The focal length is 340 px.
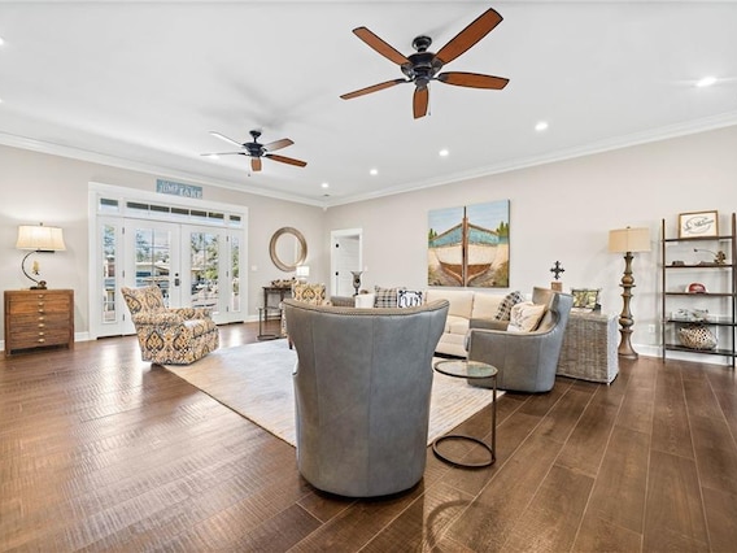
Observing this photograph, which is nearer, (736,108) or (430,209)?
(736,108)

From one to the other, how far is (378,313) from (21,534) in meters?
1.80

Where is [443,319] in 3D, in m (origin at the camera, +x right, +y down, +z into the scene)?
(0.37, 0.22, 1.71)

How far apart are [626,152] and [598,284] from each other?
1884 mm

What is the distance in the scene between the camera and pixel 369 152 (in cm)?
536

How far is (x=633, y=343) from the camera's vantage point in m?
4.83

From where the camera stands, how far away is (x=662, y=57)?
3013 mm

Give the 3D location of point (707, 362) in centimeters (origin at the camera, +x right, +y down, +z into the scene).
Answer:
(419, 107, 429)

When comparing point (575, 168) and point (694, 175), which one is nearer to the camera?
point (694, 175)

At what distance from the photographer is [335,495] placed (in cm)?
169

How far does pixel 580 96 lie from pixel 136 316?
18.2 ft

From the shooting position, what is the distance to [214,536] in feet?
4.64

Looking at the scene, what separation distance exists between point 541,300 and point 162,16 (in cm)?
420

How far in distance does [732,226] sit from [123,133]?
7817 millimetres

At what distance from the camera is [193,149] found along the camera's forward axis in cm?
515

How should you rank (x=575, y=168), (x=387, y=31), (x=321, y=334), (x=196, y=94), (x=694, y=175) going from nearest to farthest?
(x=321, y=334) < (x=387, y=31) < (x=196, y=94) < (x=694, y=175) < (x=575, y=168)

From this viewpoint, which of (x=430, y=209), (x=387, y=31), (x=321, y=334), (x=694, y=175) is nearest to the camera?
(x=321, y=334)

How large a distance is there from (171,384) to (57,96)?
3.37 metres

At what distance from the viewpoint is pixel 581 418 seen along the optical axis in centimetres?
267

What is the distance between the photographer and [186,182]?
21.1ft

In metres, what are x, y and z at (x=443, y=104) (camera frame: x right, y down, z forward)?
(0.83, -1.93, 3.79)

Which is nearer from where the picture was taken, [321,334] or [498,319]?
[321,334]

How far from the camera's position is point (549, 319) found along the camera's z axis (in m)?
3.24
